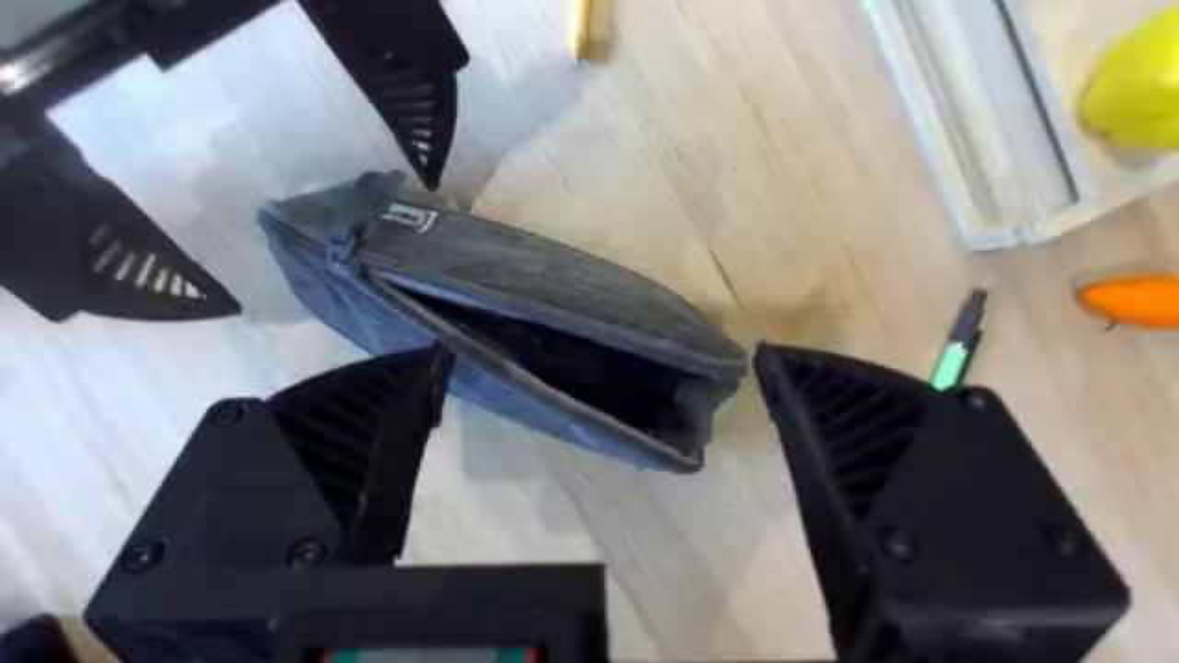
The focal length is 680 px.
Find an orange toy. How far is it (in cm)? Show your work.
Location: (1133, 301)
Edges: (1127, 277), (1127, 323)
Span in pixels = 323 - 277 = 46 px
Real span ~ 2.5 cm
Distance = focal length * real span / span in pixels = 680 * 2.5 / 46 = 37.0 cm
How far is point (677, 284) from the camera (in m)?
0.375
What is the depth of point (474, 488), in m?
0.374
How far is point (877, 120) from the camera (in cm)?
37.8
